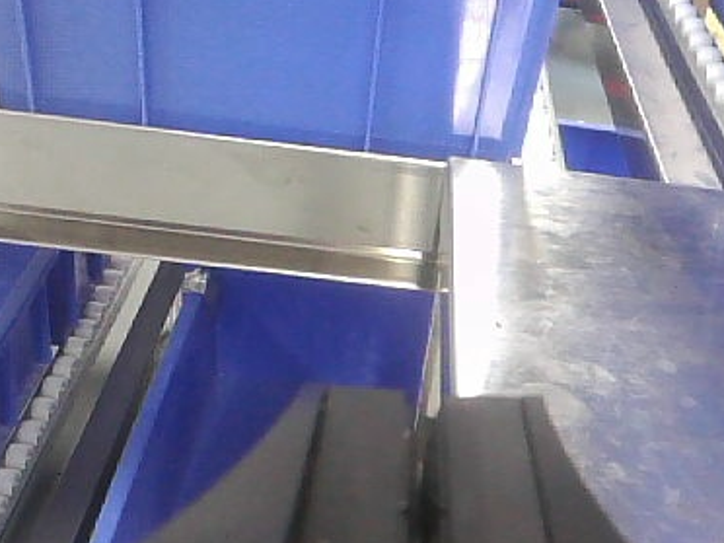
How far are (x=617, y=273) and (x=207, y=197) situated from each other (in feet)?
0.889

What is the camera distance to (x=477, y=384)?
1.246ft

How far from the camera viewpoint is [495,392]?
38.1 centimetres

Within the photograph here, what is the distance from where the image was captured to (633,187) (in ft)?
1.847

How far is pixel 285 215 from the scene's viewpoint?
618 millimetres

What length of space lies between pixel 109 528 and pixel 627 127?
53.2cm

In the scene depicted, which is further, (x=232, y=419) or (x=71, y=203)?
(x=232, y=419)

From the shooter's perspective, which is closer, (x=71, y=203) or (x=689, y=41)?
(x=71, y=203)

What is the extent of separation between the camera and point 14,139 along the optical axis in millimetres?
594

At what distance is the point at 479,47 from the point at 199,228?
0.218 metres

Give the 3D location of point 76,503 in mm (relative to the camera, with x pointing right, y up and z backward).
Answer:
(-297, -242, -1041)

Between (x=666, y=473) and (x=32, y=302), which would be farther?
(x=32, y=302)

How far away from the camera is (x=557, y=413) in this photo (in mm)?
367

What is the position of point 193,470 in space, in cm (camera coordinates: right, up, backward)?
(-18.7, -22.3, -110.4)

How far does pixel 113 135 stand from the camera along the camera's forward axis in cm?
58.6

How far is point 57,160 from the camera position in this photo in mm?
601

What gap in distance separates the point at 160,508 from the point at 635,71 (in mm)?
623
